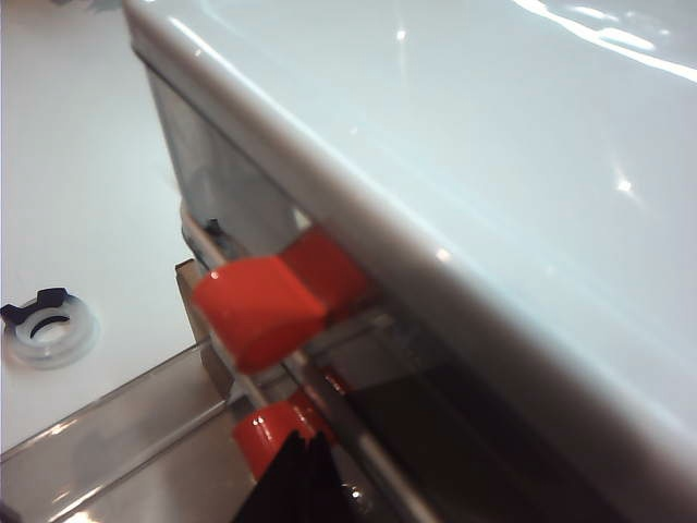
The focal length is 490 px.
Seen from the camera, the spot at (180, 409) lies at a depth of 29.5cm.
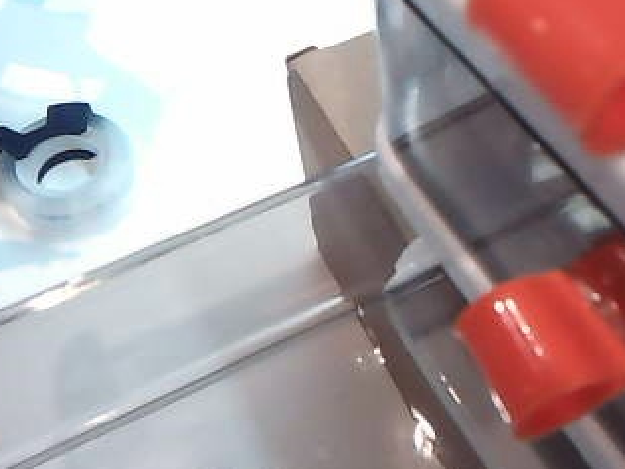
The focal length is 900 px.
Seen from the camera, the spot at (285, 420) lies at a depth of 28.3cm.
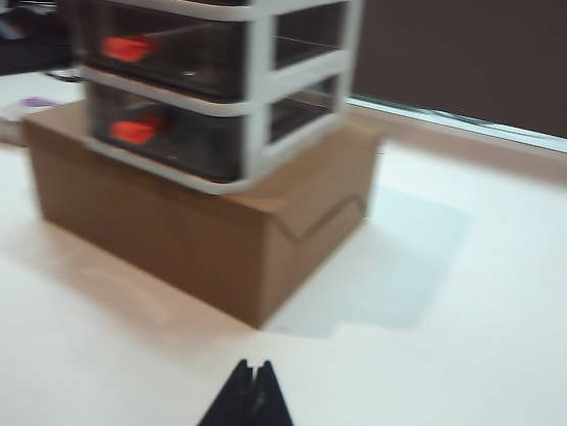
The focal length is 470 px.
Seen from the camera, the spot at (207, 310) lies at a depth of 32.4cm.
